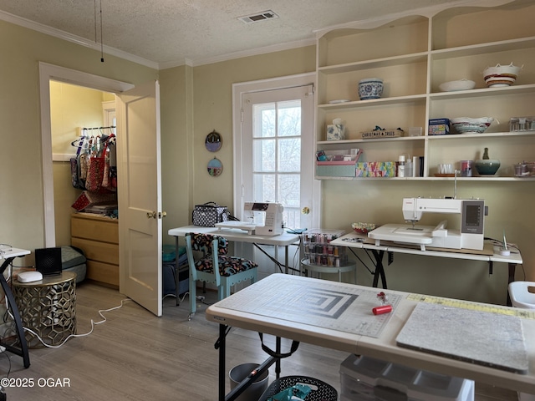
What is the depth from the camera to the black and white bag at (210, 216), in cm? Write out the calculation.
Edge pixels: (192, 214), (228, 214)
Physical span across the line of sight ≈ 35.5 cm
Span in pixels = 228 − 192 = 36 px
Focal length ≈ 380 px
Depth = focal length × physical span ÷ span in pixels = 380 × 35.5 ÷ 36 = 374.7 cm
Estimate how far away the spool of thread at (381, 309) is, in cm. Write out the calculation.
Edge pixels: (372, 312), (392, 308)
Physical span across the line of sight ≈ 7.7 cm
Span in pixels = √((392 − 372)² + (312 − 308)²) = 20 px
Depth = focal length × physical span ÷ span in pixels = 380 × 7.7 ÷ 20 = 146.3 cm
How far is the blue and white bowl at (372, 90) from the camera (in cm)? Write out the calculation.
Edge pixels: (357, 89), (383, 89)
Physical span across the line of sight ≈ 20.1 cm
Span in pixels = 383 − 357 = 26 px
Depth = focal length × physical span ÷ span in pixels = 380 × 20.1 ÷ 26 = 293.8 cm
